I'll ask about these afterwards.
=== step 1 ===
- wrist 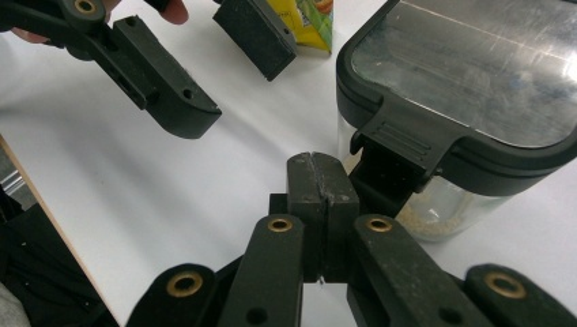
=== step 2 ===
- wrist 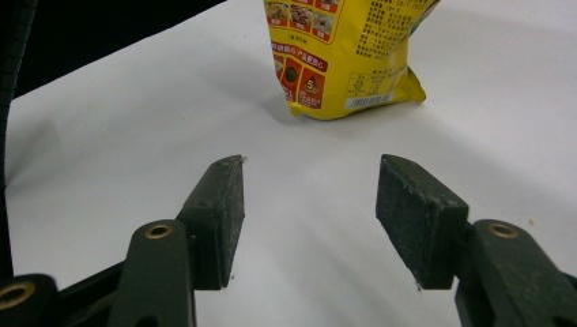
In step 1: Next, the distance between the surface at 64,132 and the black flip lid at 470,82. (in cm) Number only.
26.4
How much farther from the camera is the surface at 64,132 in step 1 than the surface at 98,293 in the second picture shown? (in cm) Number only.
16.3
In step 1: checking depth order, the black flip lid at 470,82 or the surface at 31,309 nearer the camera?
black flip lid at 470,82
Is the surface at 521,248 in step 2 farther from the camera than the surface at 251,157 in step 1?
No
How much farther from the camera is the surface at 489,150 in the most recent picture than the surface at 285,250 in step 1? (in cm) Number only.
11.0
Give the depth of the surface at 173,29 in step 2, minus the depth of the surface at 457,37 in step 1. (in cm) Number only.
27.7
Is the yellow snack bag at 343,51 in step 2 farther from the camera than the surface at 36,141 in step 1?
No
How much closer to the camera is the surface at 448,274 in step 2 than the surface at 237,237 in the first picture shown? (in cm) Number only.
9.2
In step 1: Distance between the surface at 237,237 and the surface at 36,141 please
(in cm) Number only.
18.5
